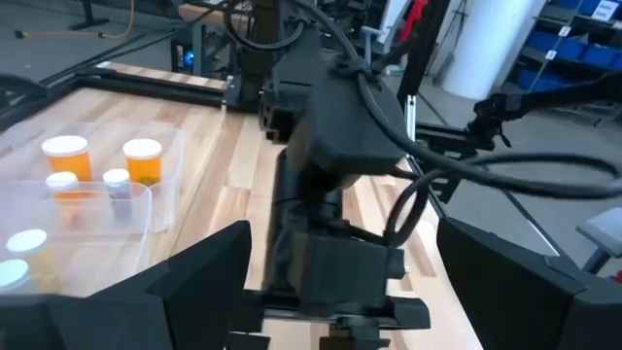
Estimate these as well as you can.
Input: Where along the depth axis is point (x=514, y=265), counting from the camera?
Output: approximately 7.0 cm
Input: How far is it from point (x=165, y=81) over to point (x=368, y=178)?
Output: approximately 55.4 cm
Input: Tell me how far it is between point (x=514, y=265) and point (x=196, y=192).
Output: approximately 46.1 cm
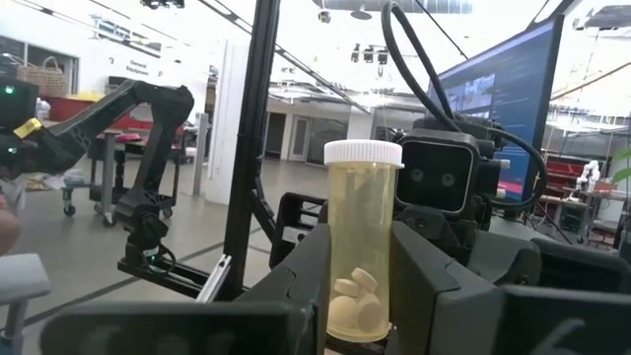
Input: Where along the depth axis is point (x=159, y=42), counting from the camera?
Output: approximately 471.4 cm
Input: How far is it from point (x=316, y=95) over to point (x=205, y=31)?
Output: approximately 186.4 cm
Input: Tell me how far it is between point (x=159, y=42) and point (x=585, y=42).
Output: approximately 571.7 cm
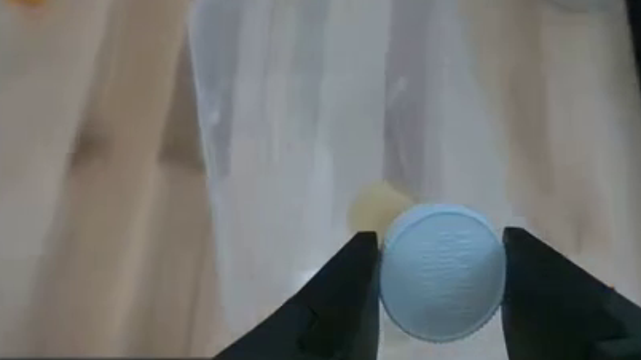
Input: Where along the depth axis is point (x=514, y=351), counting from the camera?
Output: approximately 7.9 cm
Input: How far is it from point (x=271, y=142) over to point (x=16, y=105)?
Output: approximately 13.6 cm
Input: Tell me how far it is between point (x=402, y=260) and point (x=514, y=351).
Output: approximately 2.5 cm
